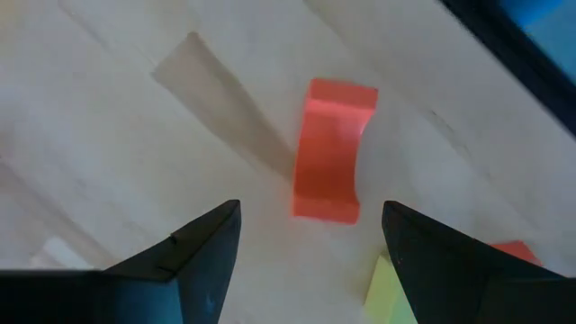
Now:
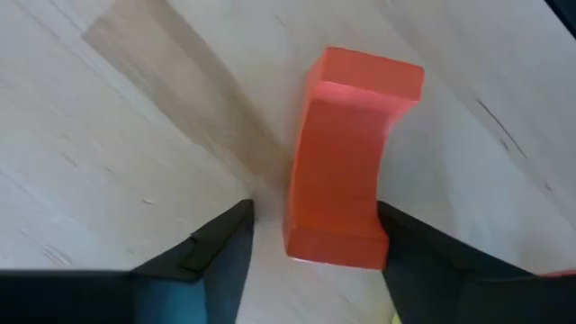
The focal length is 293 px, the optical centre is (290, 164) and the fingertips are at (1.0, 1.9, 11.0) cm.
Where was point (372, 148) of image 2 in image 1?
[349, 143]
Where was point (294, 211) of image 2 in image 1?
[296, 190]
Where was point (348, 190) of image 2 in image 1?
[334, 174]
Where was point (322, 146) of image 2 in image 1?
[315, 144]
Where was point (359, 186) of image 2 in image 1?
[342, 171]
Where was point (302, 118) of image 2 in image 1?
[301, 126]
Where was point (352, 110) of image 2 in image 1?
[332, 118]
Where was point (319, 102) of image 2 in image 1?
[312, 115]
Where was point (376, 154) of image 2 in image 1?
[353, 148]
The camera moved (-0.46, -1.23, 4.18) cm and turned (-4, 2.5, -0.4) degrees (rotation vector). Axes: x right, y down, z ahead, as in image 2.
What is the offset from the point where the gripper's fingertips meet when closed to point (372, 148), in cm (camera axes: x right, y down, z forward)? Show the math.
In image 1: (349, 143)
Lens distortion: small
Without the rotation = (349, 143) rotated by (4, -2.5, 0.4) degrees = (336, 123)
Disparity in x = 336 - 372 = -36 px
Pixels from centre = 336 - 290 = 46 px
Depth = (focal length * move right - pixels from centre * move ahead) / disparity = (293 * (-0.46) - 46 * 4.18) / (-36) = (-134.78 - 192.28) / (-36) = -327.06 / (-36) = 9.1 cm
Right of the camera = (x - centre x) * depth / focal length = (372 - 290) * 9.1 / 293 = 2.5 cm
Down from the camera = (y - centre y) * depth / focal length = (148 - 164) * 9.1 / 293 = -0.5 cm
From the fingertips = (right, down, depth) - fingertips = (2.5, -0.5, 9.1) - (1.0, 1.9, 11.0) = (1.5, -2.4, -1.9) cm
Is that point where the fingertips would close? no
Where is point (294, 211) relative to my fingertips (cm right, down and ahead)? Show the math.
In image 1: (296, 190)
Lens distortion: small
Without the rotation = (296, 190) rotated by (4, -2.5, 0.4) degrees = (283, 169)
Disparity in y = 169 - 211 = -42 px
Pixels from centre = 169 - 164 = 5 px
Depth = (focal length * move down - pixels from centre * move ahead) / disparity = (293 * (-1.23) - 5 * 4.18) / (-42) = (-360.39 - 20.9) / (-42) = -381.29 / (-42) = 9.1 cm
Right of the camera = (x - centre x) * depth / focal length = (294 - 290) * 9.1 / 293 = 0.1 cm
Down from the camera = (y - centre y) * depth / focal length = (211 - 164) * 9.1 / 293 = 1.5 cm
From the fingertips = (right, down, depth) - fingertips = (0.1, 1.5, 9.1) - (1.0, 1.9, 11.0) = (-0.9, -0.4, -1.9) cm
Is that point where the fingertips would close? maybe
